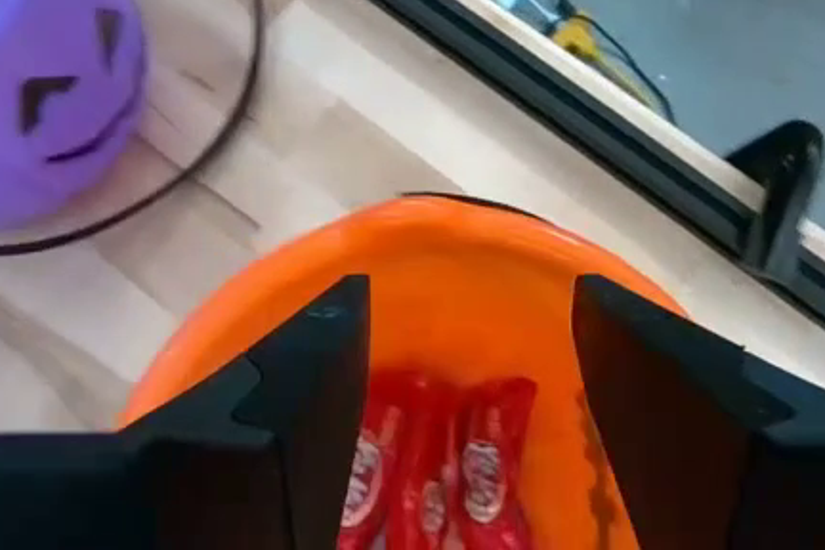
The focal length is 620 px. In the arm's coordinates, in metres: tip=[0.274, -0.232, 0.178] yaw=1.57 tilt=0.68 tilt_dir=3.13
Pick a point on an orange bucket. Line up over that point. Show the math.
Orange bucket: pixel (451, 275)
Where the gripper would land: (448, 364)
Gap right in the image ~ -0.003 m
Gap up in the image ~ 0.021 m
Image right, in the arm's axes = (cos(yaw), sin(yaw)) = (cos(1.57), sin(1.57)) = (0.001, 1.000)
Image up, in the arm's axes = (-sin(yaw), cos(yaw)) = (-1.000, 0.001)
Move = gap right * image right + gap up * image up = -0.003 * (0.001, 1.000) + 0.021 * (-1.000, 0.001) = (-0.021, -0.003) m
Goal = tip + move = (0.274, -0.232) + (-0.021, -0.003) = (0.253, -0.235) m
Distance to move = sqrt((-0.021)**2 + (-0.003)**2) = 0.021 m
Lined up before moving (within 0.02 m)? 0.021 >= 0.02, so no
